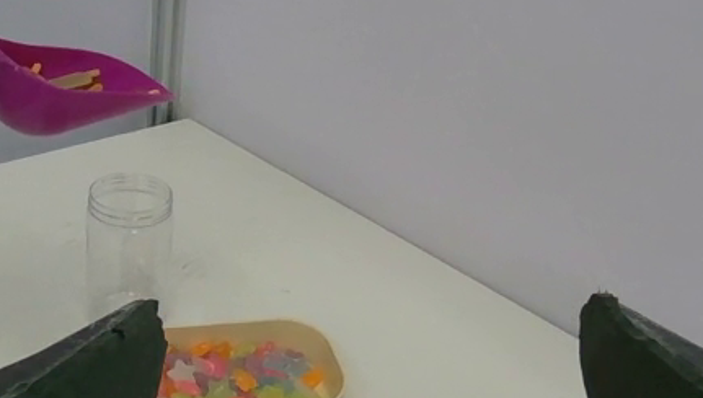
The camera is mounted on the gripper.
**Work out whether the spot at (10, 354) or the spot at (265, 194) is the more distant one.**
The spot at (265, 194)

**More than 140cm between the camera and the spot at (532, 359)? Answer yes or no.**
No

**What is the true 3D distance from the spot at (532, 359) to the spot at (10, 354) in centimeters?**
About 44.5cm

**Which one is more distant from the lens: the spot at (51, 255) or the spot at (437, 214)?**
The spot at (437, 214)

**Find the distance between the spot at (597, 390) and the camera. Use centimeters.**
About 13.4cm

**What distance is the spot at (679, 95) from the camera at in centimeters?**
About 57.6cm

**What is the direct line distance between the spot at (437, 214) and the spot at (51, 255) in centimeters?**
About 38.8cm

